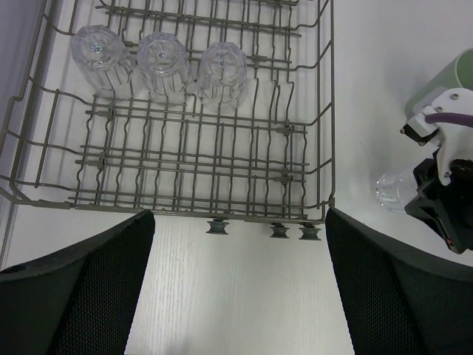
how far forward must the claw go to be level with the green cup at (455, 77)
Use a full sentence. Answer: Along the tool axis, the green cup at (455, 77) sits beyond the tool tip by 27.7 centimeters.
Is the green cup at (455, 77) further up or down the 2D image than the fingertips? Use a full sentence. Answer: The green cup at (455, 77) is further up in the 2D image.
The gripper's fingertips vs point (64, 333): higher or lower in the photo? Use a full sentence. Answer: In the photo, the gripper's fingertips appear higher than point (64, 333).
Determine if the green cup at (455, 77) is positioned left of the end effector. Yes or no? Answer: no
